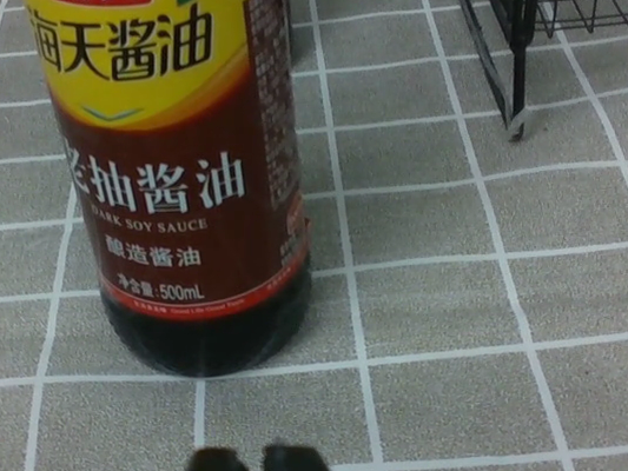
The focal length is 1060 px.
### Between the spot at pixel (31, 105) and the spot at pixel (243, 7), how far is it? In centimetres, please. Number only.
21.5

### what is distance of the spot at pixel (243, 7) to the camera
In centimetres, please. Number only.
23.6

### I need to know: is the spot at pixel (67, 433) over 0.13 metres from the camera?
Yes

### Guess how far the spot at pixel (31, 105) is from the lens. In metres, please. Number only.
0.427

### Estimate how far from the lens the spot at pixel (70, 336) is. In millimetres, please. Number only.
324

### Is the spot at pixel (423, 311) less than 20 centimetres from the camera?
No

